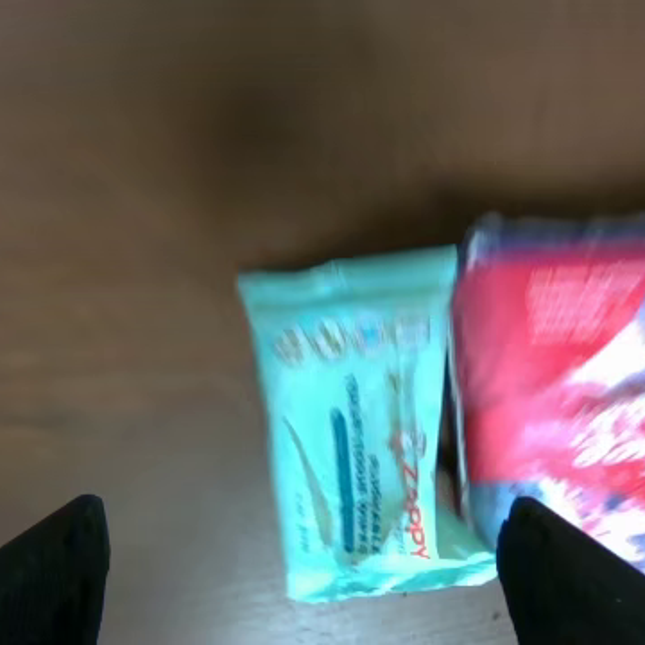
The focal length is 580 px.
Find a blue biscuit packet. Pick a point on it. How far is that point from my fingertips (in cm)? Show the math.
Where the fingertips would meet: pixel (294, 528), depth ~ 9.5 cm
Blue biscuit packet: pixel (350, 316), depth ~ 20.9 cm
Forward = object depth - fingertip depth = 20.9 - 9.5 = 11.4 cm
Right of the fingertips ~ 1.9 cm
Down from the fingertips ~ -3.6 cm
Distance = sqrt(forward**2 + right**2 + down**2) = sqrt(11.4**2 + 1.9**2 + (-3.6)**2) = 12.1 cm
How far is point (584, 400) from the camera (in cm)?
18.5
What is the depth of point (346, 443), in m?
0.203
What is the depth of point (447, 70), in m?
0.245
